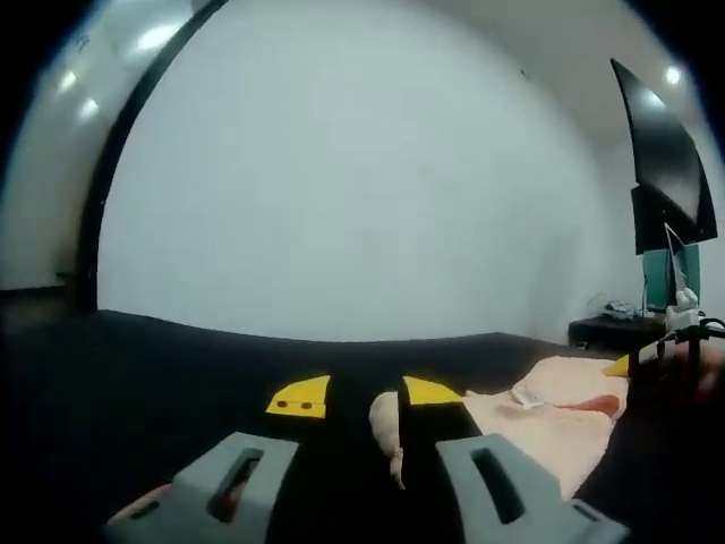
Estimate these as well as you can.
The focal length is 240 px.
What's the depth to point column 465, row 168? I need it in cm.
It's about 64.4 cm away.
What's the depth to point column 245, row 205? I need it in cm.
It's about 44.6 cm away.
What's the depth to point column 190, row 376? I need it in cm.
It's about 20.6 cm away.
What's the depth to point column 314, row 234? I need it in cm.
It's about 50.5 cm away.
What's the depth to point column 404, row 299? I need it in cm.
It's about 58.7 cm away.
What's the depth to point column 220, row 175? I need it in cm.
It's about 42.0 cm away.
